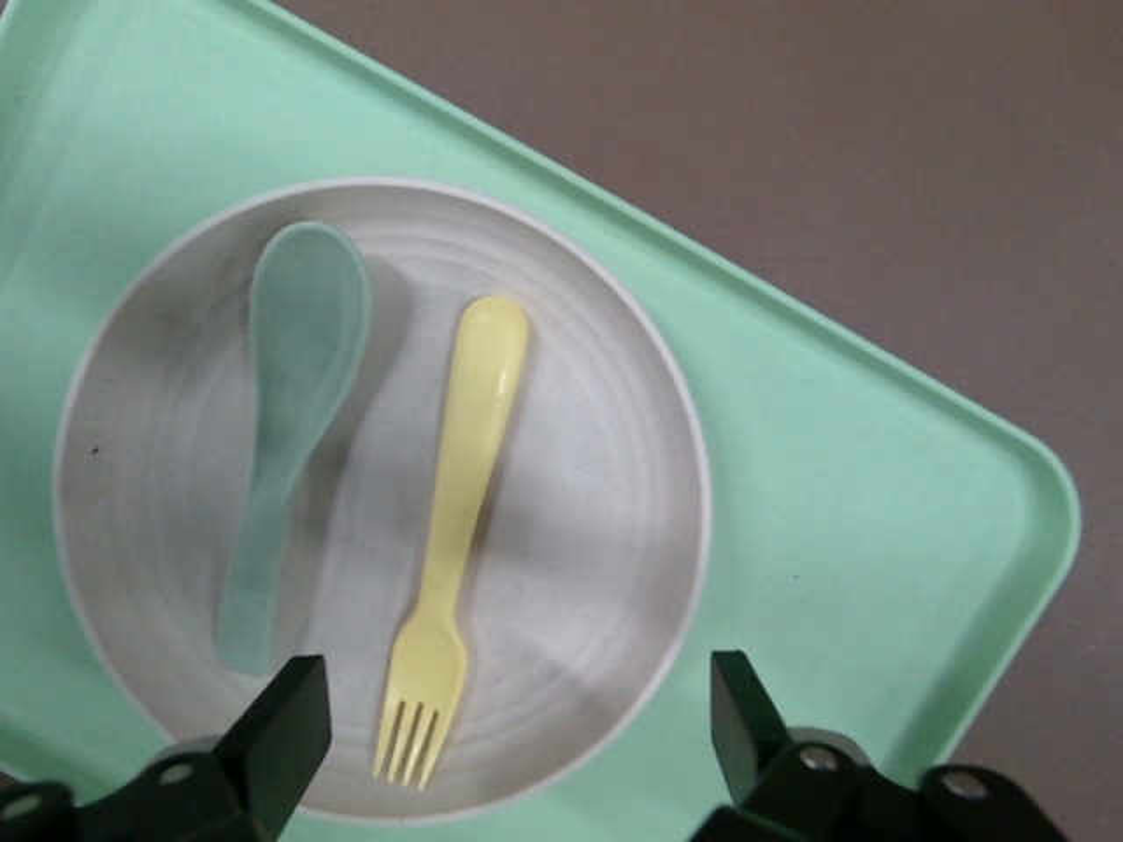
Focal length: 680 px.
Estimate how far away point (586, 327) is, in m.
0.220
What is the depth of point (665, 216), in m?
0.221
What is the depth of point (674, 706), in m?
0.232
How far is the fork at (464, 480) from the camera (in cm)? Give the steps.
Physical size ~ 16.3 cm
Edges: (404, 783), (501, 298)
Apparent size = sqrt((501 - 404)**2 + (783 - 298)**2) = 495 px
Distance = focal length * physical size / apparent size = 680 * 16.3 / 495 = 22.4 cm
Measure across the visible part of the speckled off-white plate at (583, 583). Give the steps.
Physical size ~ 19.6 cm
Edges: (92, 347), (678, 643)
Apparent size = sqrt((678 - 92)**2 + (643 - 347)**2) = 657 px
